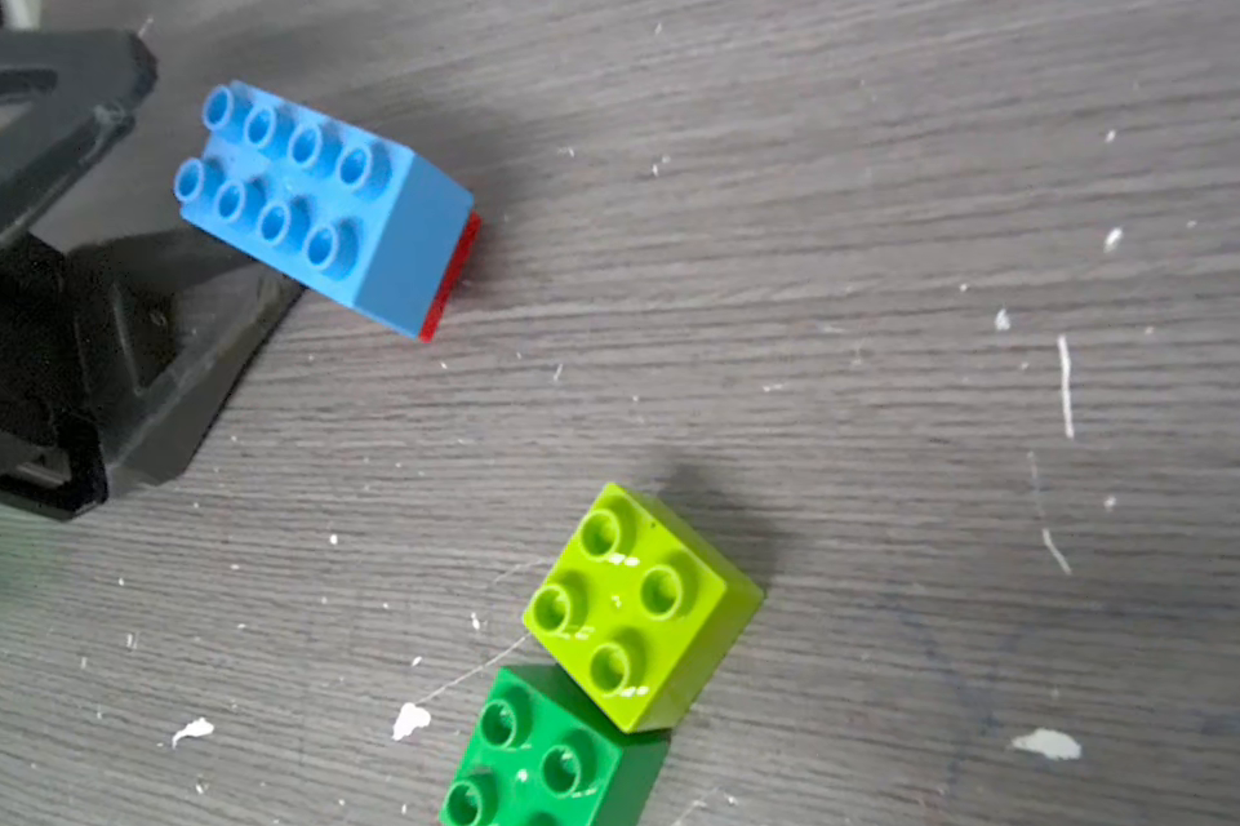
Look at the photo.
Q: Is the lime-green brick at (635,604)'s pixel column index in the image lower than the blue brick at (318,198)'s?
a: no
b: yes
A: a: no
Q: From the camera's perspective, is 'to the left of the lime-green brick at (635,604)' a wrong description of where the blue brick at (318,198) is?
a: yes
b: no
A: b: no
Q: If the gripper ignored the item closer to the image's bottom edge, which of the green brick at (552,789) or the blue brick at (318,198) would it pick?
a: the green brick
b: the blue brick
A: b: the blue brick
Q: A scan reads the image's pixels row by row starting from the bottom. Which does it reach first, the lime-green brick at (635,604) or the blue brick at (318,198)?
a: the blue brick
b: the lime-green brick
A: b: the lime-green brick
